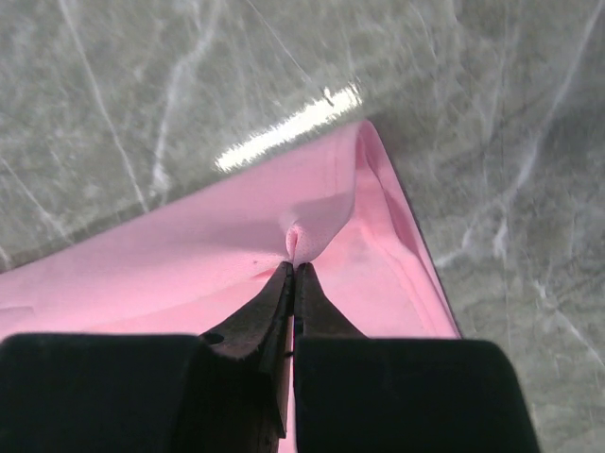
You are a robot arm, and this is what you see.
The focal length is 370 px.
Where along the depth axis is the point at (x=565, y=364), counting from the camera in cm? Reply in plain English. I'd estimate 19.8 centimetres.
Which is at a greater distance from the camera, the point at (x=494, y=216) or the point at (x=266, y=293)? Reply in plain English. The point at (x=494, y=216) is deeper.
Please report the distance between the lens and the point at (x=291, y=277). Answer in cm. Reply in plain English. Its depth is about 12.4 centimetres.
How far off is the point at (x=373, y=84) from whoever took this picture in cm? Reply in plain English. Depth: 18.0 centimetres.
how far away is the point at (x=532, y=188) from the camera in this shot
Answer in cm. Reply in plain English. That's 17.1 centimetres.
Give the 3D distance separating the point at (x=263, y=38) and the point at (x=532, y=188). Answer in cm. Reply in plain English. Looks like 15.2 centimetres.
